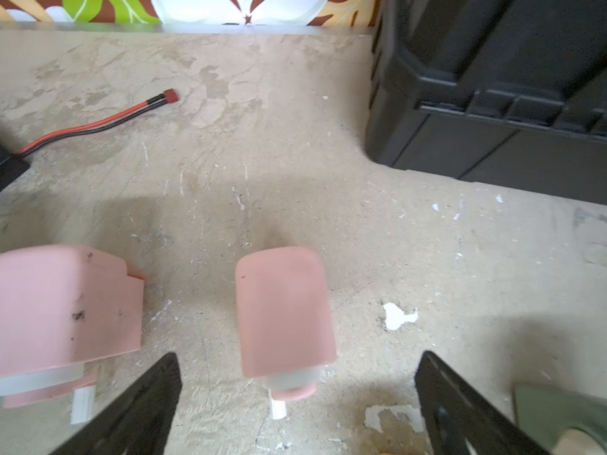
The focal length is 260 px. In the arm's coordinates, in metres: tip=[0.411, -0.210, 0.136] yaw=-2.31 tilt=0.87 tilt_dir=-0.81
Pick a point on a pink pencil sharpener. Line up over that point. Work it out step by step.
Pink pencil sharpener: at (282, 315)
Going straight down, the gripper lands at: (295, 357)
Gap right in the image ≈ -0.007 m
Gap up in the image ≈ 0.019 m
Image right, in the arm's axes = (cos(yaw), sin(yaw)) = (cos(-2.31), sin(-2.31)) = (-0.674, -0.739)
Image up, in the arm's axes = (-sin(yaw), cos(yaw)) = (0.739, -0.674)
Move = gap right × image right + gap up × image up = -0.007 × (-0.674, -0.739) + 0.019 × (0.739, -0.674) = (0.019, -0.008) m
New position = tip + move = (0.411, -0.210) + (0.019, -0.008) = (0.430, -0.218) m
Distance to move = √(0.019² + (-0.008)²) = 0.021 m
Lined up to begin with (within 0.02 m)? 0.021 ≥ 0.02, so no
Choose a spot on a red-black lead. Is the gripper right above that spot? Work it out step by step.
Red-black lead: at (81, 130)
Going straight down, the gripper lands at: (295, 357)
Gap right in the image ≈ -0.205 m
Gap up in the image ≈ 0.182 m
Image right, in the arm's axes = (cos(yaw), sin(yaw)) = (cos(-2.31), sin(-2.31)) = (-0.674, -0.739)
Image up, in the arm's axes = (-sin(yaw), cos(yaw)) = (0.739, -0.674)
Move = gap right × image right + gap up × image up = -0.205 × (-0.674, -0.739) + 0.182 × (0.739, -0.674) = (0.273, 0.029) m
New position = tip + move = (0.411, -0.210) + (0.273, 0.029) = (0.684, -0.181) m
Distance to move = √(0.273² + 0.029²) = 0.275 m
Lined up (within 0.02 m)? 0.275 ≥ 0.02, so no
